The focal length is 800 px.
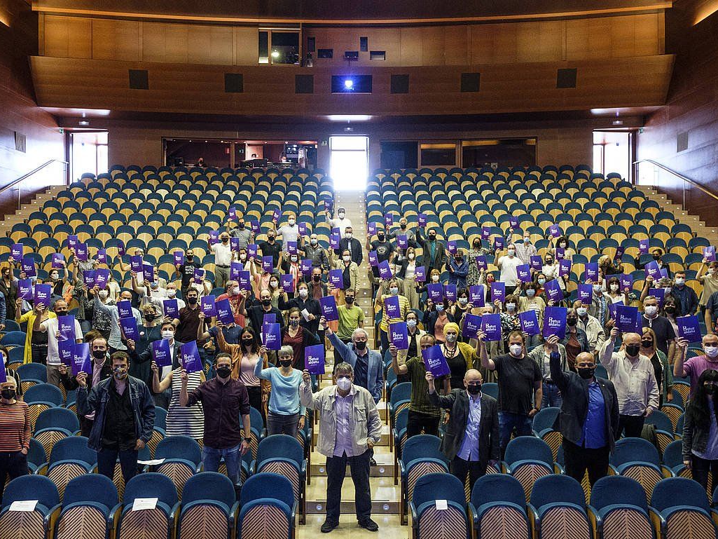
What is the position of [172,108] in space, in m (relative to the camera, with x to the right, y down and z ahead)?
(-4.03, -3.47, 17.33)

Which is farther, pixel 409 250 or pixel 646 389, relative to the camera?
pixel 409 250

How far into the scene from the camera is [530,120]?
18700mm

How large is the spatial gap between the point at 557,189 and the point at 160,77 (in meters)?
8.63

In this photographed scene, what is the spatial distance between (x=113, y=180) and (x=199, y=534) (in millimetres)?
12628

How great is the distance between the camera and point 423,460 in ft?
19.3

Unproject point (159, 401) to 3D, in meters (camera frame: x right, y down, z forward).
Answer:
(-1.75, 1.16, 7.01)

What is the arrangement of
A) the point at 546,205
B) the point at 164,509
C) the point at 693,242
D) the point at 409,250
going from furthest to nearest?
1. the point at 546,205
2. the point at 693,242
3. the point at 409,250
4. the point at 164,509

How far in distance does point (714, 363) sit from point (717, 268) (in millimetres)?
3937

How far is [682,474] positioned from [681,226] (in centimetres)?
806

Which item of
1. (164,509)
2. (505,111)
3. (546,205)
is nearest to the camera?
(164,509)

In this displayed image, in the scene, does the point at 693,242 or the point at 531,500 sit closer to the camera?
the point at 531,500

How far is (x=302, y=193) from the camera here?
1594cm

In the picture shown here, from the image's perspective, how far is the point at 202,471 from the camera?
18.9 ft

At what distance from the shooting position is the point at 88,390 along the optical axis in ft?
19.4

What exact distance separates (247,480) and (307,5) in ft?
44.7

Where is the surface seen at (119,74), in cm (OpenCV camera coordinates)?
(-507, -412, 1694)

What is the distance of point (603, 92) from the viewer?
1678cm

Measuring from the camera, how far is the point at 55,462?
5.90 m

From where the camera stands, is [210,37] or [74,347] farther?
[210,37]

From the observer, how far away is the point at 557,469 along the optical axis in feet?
19.4

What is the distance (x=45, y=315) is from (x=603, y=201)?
10.3m

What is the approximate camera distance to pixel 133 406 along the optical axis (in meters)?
5.68
